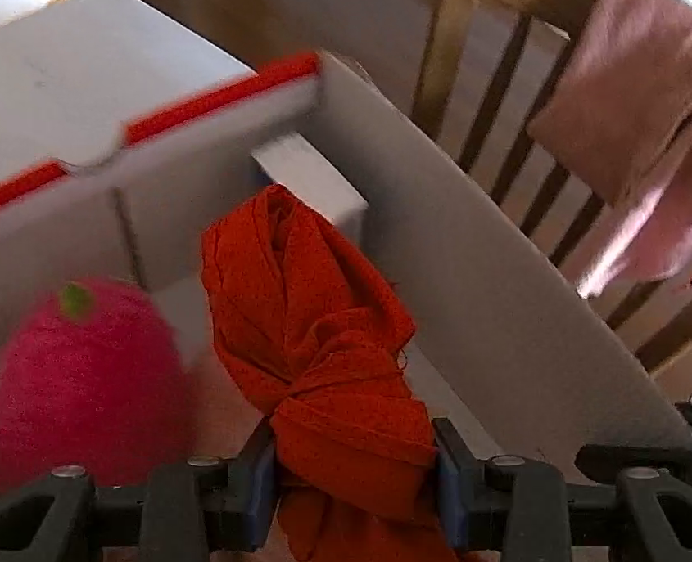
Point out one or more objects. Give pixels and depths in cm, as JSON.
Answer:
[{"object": "pink scarf", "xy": [664, 118], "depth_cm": 50.1}, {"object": "twisted red-orange cloth", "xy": [327, 330], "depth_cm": 14.5}, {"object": "wooden chair", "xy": [509, 67], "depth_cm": 63.1}, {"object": "small white carton", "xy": [312, 167], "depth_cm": 25.9}, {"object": "pink knitted strawberry", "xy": [83, 386], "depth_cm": 18.4}]

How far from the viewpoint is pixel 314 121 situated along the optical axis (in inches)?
10.90

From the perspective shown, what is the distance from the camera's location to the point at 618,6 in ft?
1.616

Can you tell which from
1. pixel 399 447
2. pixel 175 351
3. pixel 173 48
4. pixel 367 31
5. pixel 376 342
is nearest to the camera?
pixel 399 447

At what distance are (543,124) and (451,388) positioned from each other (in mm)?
414

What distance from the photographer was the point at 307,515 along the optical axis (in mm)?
132

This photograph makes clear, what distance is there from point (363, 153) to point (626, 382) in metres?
0.145

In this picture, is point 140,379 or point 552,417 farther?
point 552,417

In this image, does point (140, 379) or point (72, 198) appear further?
point (72, 198)

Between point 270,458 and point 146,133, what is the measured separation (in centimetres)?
15.6

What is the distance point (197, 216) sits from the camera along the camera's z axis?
28.3cm

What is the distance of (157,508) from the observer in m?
0.086

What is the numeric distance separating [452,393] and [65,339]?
0.181 meters

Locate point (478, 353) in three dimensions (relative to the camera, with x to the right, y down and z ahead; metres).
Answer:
(0.057, 0.031, 0.259)

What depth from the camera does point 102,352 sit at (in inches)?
7.55

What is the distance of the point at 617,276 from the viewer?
637 millimetres

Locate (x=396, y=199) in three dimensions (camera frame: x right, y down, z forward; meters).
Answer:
(0.022, -0.035, 0.259)

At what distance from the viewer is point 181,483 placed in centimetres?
9.5
